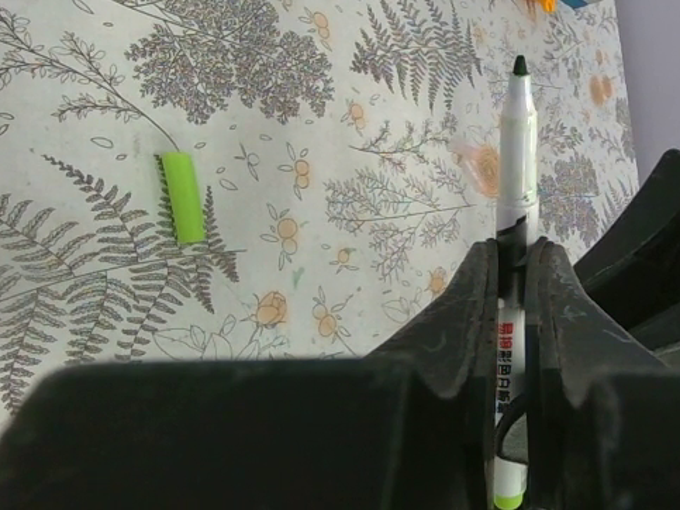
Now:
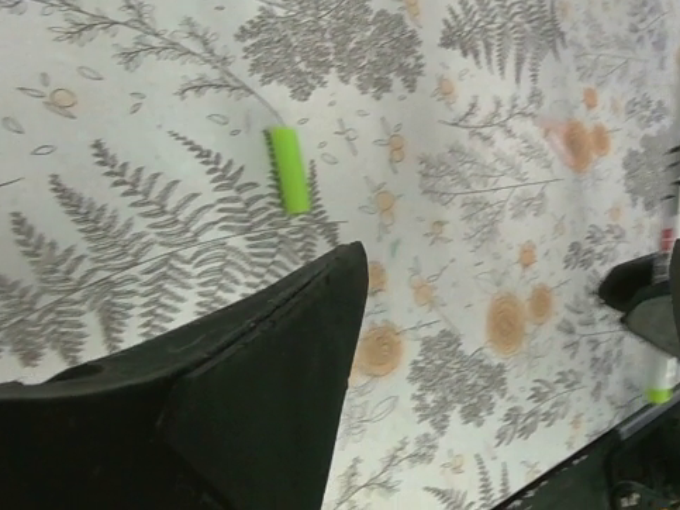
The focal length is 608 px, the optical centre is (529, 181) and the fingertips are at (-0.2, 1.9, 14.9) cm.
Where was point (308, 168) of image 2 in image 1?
[205, 194]
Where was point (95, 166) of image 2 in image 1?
out of view
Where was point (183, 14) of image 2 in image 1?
[65, 29]
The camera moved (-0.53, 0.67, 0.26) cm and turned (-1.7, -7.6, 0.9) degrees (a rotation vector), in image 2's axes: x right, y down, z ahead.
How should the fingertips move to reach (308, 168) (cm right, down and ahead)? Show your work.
Match in image 1: (205, 194)
Lens distortion: small, but the shift is too small to rely on once the turn is undone
Depth ≈ 30.9 cm
Right of the camera = (x - centre x) * depth / focal length = (308 - 529) * 30.9 / 608 = -11.2 cm
Down from the camera = (y - centre y) * depth / focal length = (168 - 181) * 30.9 / 608 = -0.7 cm
From the fingertips = (right, down, depth) - fingertips = (-11.2, -0.7, 30.9) - (-0.2, 1.9, 14.9) = (-11.0, -2.6, 16.0) cm
Between the fingers? no
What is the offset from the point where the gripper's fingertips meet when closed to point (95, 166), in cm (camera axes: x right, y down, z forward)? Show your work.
Match in image 1: out of view, so can't triangulate
Depth ≈ 23.4 cm
Right of the camera ≈ -17.0 cm
Down from the camera ≈ -0.6 cm
From the fingertips = (right, down, depth) - fingertips = (-17.0, -0.6, 23.4) - (-0.2, 1.9, 14.9) = (-16.8, -2.5, 8.5) cm
Between the fingers? no
